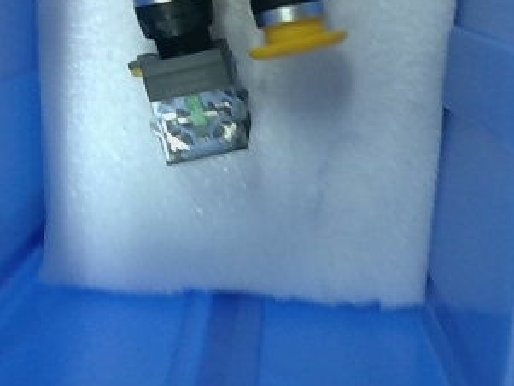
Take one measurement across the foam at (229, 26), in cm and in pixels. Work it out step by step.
Real size ≈ 16.3 cm
Edge pixels: (40, 26), (449, 26)
Apparent size = 449 − 40 = 409 px
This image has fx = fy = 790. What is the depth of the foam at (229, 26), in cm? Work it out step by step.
Depth = focal length × real size ÷ apparent size = 790 × 16.3 ÷ 409 = 31.5 cm
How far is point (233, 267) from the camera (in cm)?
33.4
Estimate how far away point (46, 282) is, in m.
0.336
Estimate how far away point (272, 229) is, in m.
0.331
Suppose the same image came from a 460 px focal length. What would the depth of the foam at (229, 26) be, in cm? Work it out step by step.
Depth = focal length × real size ÷ apparent size = 460 × 16.3 ÷ 409 = 18.3 cm
